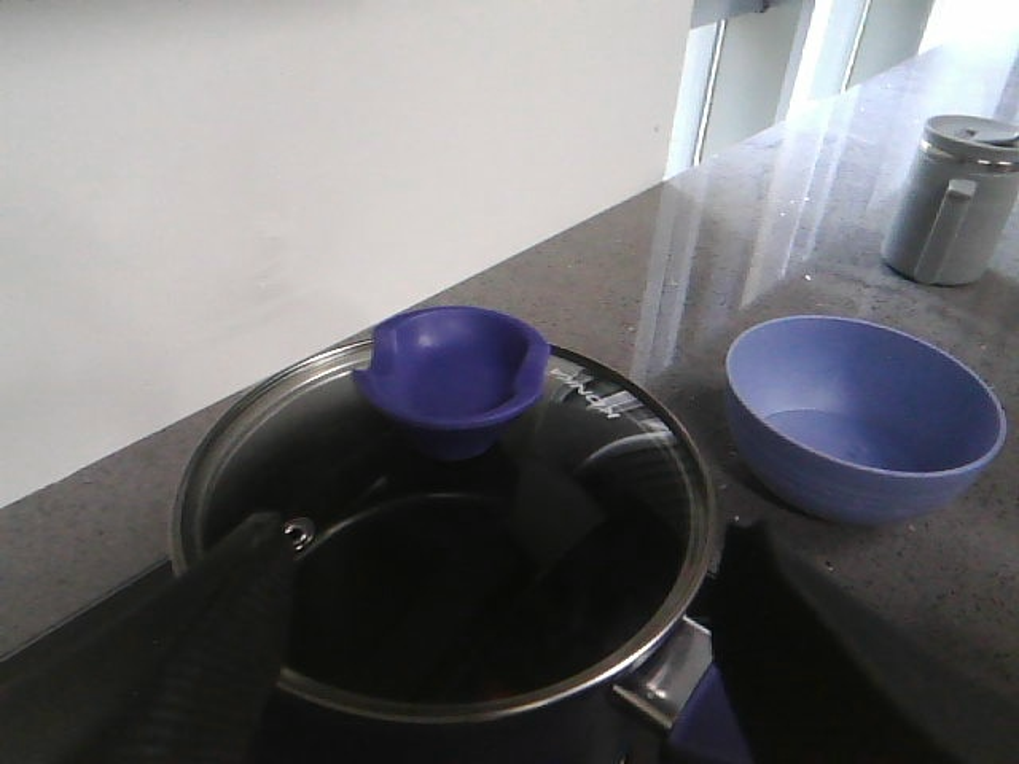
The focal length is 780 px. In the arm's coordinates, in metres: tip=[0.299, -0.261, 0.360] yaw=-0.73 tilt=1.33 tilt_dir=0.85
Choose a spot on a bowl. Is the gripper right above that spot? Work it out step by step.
Bowl: pixel (857, 420)
Going straight down, the gripper lands: below the picture
Error right in the picture ≈ 0.225 m
Error up in the picture ≈ 0.314 m
Picture right, in the arm's axes = (cos(yaw), sin(yaw)) = (cos(-0.73), sin(-0.73)) = (0.745, -0.667)
Picture up, in the arm's axes = (-sin(yaw), cos(yaw)) = (0.667, 0.745)
Move = error right × picture right + error up × picture up = 0.225 × (0.745, -0.667) + 0.314 × (0.667, 0.745) = (0.377, 0.084) m
Goal = tip + move = (0.299, -0.261) + (0.377, 0.084) = (0.676, -0.177) m
Distance to move = √(0.377² + 0.084²) = 0.386 m
Lined up (within 0.02 m)? 0.386 ≥ 0.02, so no
